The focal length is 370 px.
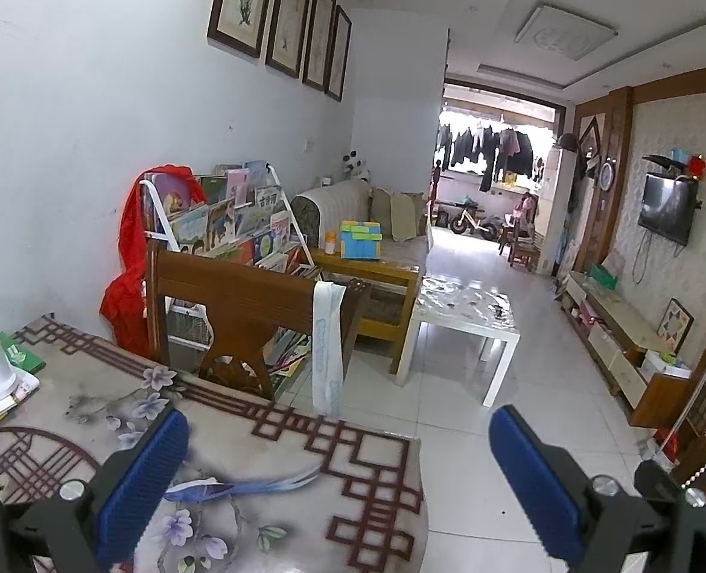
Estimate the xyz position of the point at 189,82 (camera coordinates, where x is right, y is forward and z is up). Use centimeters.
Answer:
(-56.0, 106.9, 72.5)

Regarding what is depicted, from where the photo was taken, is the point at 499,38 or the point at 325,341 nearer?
the point at 325,341

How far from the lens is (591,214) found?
11.445 ft

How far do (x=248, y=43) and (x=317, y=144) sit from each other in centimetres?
125.9

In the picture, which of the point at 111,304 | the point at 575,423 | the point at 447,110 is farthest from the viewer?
the point at 447,110

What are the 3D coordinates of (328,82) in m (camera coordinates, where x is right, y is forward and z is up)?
(-0.166, 2.433, 1.497)

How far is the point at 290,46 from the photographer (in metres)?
1.712

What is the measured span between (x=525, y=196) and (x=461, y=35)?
2663 millimetres

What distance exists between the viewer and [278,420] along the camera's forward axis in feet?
1.740

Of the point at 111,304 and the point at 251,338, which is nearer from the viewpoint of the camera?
the point at 251,338

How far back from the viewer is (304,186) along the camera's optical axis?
8.070 ft

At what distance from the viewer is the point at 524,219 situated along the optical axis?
187.54 inches

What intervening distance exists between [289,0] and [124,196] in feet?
4.676

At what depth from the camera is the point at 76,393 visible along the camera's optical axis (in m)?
0.485

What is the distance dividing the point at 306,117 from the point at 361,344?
1.498 meters

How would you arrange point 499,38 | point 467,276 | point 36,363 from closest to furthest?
point 36,363 → point 499,38 → point 467,276

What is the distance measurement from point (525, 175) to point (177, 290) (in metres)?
5.396

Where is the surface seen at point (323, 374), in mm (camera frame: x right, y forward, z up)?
(-45, 557, -134)

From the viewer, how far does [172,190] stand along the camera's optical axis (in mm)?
1051

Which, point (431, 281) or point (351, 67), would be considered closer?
point (431, 281)

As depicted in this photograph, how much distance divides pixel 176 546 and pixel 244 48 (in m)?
1.678

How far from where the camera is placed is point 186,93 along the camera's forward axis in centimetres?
107.3

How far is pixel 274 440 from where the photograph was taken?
0.493 m
